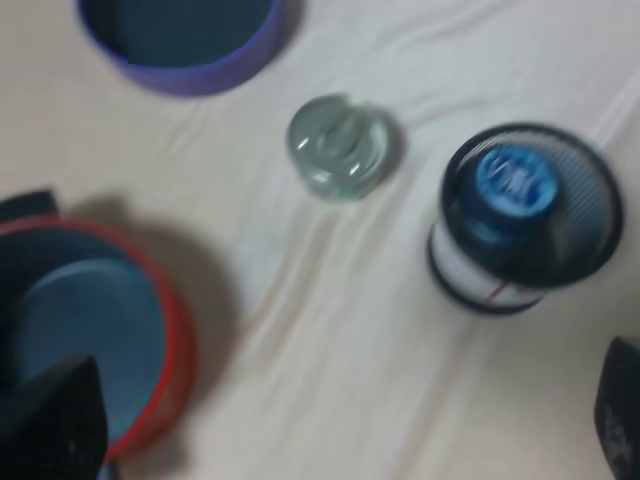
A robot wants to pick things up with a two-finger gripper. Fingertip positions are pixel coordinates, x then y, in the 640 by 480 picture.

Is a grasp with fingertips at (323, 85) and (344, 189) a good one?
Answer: No

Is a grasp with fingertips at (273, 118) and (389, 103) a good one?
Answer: No

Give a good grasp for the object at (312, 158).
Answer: [[274, 159], [399, 153]]

